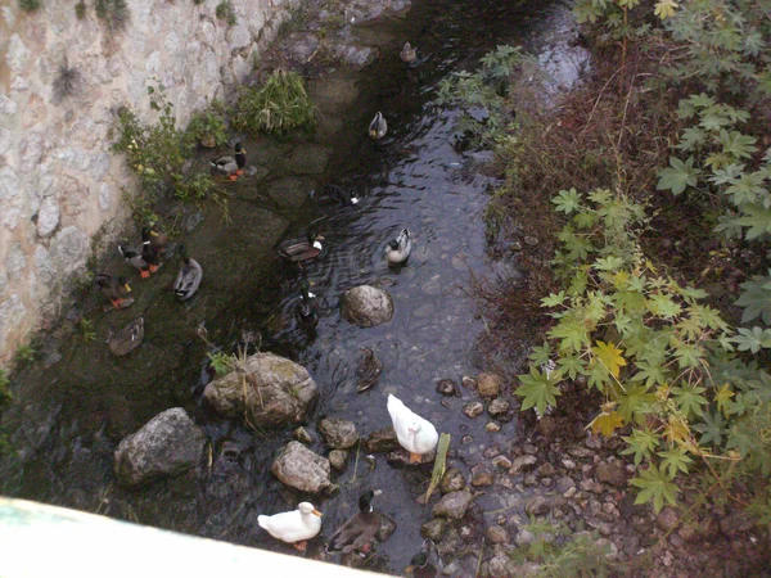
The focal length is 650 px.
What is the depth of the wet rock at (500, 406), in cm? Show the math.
Edge pixels: (487, 407), (510, 407)
True size: about 23.5 cm
Size in pixels = 510 - 487 = 23 px
Distance from the camera = focal length * true size / size in pixels = 650 * 23.5 / 23 = 664.1 cm
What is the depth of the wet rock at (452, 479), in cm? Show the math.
Edge pixels: (440, 484), (465, 484)
True size: about 23.7 cm
Size in pixels = 465 - 440 = 25 px
Distance from the camera = focal length * true size / size in pixels = 650 * 23.7 / 25 = 616.2 cm
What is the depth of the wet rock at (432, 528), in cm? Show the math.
Edge pixels: (420, 529), (446, 529)
True size: about 22.6 cm
Size in pixels = 446 - 420 = 26 px
Distance from the camera = focal length * true size / size in pixels = 650 * 22.6 / 26 = 565.0 cm
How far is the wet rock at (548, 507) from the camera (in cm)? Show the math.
Edge pixels: (525, 505), (566, 505)
True size: about 35.3 cm
Size in pixels = 566 - 525 = 41 px
Distance from the camera = focal length * true size / size in pixels = 650 * 35.3 / 41 = 559.6 cm
